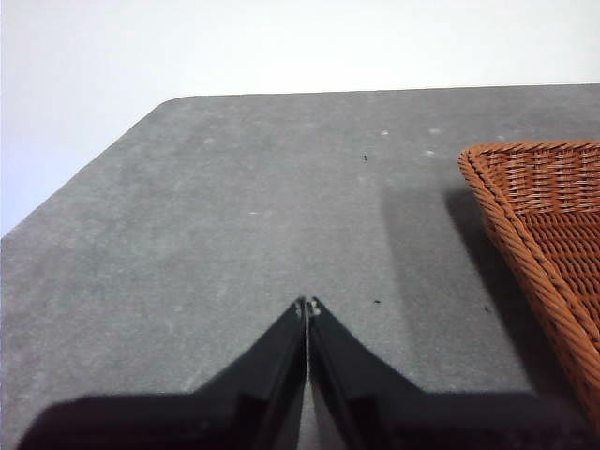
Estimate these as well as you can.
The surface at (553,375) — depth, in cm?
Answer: approx. 24.5 cm
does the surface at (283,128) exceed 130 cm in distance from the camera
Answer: no
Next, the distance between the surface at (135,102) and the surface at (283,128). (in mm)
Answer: approx. 324 mm
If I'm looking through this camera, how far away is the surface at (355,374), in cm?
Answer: approx. 8.5 cm
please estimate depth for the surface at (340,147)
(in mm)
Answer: approx. 534 mm
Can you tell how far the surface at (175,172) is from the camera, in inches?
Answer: approx. 19.6 in
